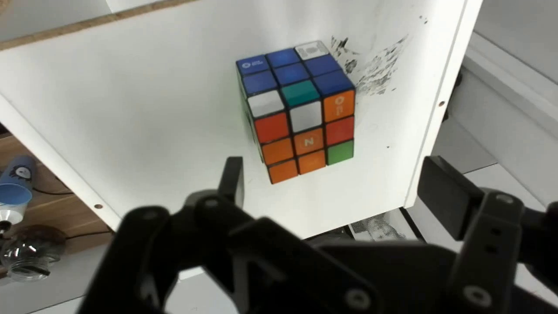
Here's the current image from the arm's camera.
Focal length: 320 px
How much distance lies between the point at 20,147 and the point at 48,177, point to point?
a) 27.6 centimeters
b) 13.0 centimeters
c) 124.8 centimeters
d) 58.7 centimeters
b
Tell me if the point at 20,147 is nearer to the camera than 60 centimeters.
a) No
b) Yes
a
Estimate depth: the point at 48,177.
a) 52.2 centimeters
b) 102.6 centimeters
b
